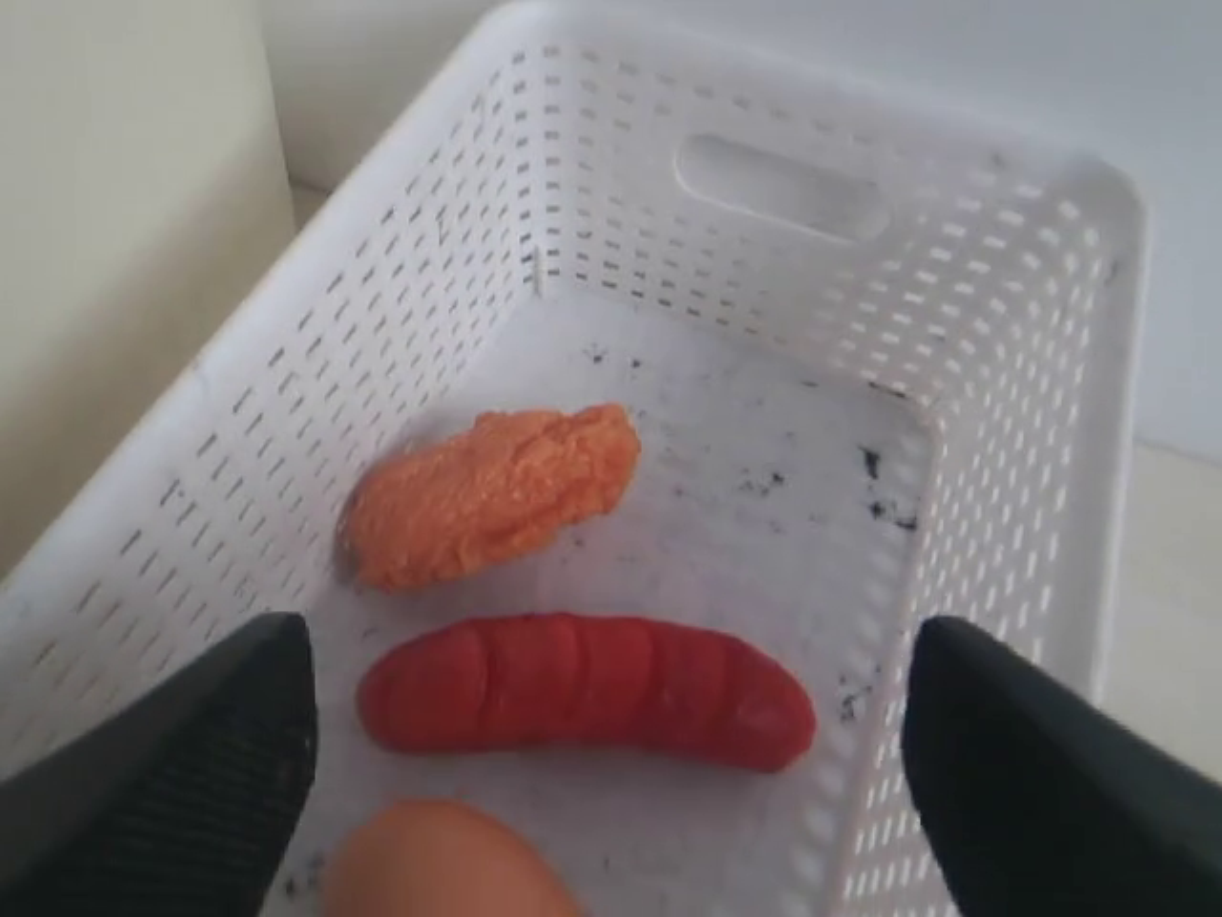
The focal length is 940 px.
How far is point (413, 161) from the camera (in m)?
0.190
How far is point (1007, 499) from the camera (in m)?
0.188
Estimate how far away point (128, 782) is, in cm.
7.8
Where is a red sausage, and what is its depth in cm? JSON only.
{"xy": [583, 690], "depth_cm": 18.7}
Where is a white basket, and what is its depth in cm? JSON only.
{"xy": [993, 383], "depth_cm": 22.8}
